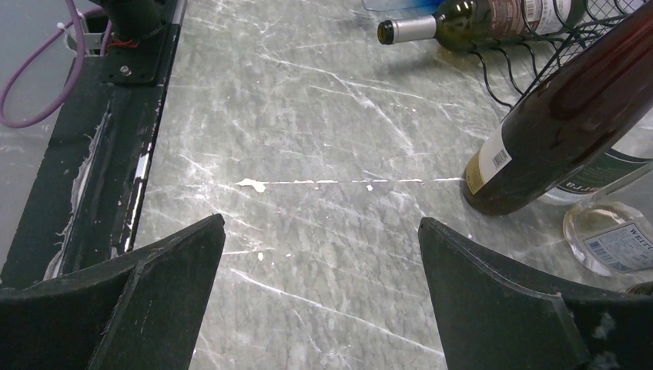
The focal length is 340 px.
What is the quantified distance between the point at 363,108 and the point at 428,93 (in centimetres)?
9.3

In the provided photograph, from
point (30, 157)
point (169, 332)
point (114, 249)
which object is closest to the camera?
point (169, 332)

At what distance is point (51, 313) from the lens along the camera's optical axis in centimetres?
5.9

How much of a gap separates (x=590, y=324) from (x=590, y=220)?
0.37m

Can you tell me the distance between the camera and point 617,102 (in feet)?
0.70

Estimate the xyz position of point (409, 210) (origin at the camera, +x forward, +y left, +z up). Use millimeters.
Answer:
(376, -86, -31)

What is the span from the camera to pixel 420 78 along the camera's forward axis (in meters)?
0.46

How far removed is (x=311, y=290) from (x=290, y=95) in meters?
0.25

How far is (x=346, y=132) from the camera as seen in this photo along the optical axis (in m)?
0.42

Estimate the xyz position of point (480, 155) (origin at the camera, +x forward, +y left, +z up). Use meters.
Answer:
(0.337, -0.150, 0.028)

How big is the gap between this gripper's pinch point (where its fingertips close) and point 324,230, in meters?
0.22

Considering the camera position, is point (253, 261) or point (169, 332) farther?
point (253, 261)

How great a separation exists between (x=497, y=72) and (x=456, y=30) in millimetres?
97

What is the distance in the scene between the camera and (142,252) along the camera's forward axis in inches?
3.95

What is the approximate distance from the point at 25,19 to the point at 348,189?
0.52 metres

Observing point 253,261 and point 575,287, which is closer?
point 575,287

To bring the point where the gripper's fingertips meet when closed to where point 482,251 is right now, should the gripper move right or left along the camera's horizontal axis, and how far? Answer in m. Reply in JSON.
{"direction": "right", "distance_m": 0.051}

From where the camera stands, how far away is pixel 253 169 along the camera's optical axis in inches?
15.39

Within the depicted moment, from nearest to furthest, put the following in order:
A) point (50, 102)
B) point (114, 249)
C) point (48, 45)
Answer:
1. point (114, 249)
2. point (50, 102)
3. point (48, 45)

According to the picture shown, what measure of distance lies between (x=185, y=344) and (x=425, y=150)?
353mm

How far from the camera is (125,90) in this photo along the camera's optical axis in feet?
1.41

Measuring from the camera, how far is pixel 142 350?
8.8cm

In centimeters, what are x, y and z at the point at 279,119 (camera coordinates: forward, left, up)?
(42.2, 6.6, 8.1)

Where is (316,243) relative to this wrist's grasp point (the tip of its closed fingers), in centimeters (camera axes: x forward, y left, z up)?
(20.8, 1.1, -4.5)

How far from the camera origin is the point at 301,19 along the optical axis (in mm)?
500

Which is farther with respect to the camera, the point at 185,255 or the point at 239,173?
the point at 239,173

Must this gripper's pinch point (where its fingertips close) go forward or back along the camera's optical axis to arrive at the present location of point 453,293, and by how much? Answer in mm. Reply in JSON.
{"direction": "back", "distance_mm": 43}
